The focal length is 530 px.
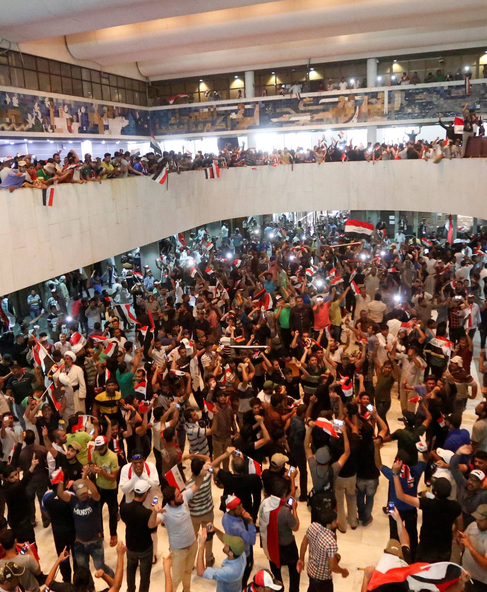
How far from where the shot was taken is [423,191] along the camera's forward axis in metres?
18.1

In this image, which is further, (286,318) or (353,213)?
(353,213)

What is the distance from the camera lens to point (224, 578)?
4396 mm

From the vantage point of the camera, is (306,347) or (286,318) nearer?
(306,347)

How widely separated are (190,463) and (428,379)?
3.37 metres

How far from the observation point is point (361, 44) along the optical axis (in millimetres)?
24707

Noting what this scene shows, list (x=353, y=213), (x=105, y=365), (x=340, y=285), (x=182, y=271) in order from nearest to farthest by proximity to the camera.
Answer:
1. (x=105, y=365)
2. (x=340, y=285)
3. (x=182, y=271)
4. (x=353, y=213)

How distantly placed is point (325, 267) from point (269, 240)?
786cm

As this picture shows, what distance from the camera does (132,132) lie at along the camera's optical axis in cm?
2868

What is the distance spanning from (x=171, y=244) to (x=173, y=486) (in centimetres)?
1815

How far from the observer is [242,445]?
6370mm

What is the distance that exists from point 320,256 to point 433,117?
12781 mm

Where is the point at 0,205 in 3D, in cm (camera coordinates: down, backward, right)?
(-179, -1049, -482)

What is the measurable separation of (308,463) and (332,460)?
495 millimetres

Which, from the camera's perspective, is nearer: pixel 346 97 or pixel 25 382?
pixel 25 382

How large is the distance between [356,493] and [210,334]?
499 centimetres

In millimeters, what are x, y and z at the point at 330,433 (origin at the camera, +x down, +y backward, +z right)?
(1525, -5969, 963)

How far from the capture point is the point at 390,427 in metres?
8.89

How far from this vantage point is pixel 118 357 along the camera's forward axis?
334 inches

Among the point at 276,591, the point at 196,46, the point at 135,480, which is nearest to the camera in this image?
the point at 276,591

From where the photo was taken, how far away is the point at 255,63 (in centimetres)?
2794

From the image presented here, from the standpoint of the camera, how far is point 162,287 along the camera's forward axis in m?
16.2

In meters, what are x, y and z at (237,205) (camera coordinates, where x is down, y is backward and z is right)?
(-3.55, -21.00, -0.24)
